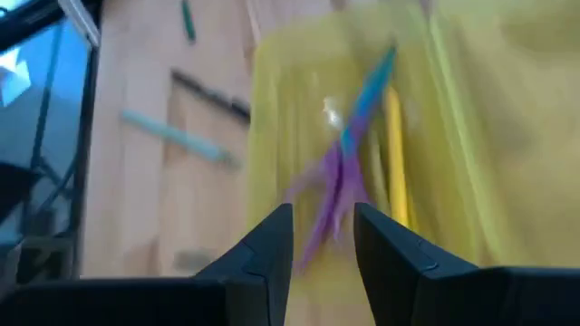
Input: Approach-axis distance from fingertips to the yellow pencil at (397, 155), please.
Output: roughly 4.2 in
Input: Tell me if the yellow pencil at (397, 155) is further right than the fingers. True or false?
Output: true
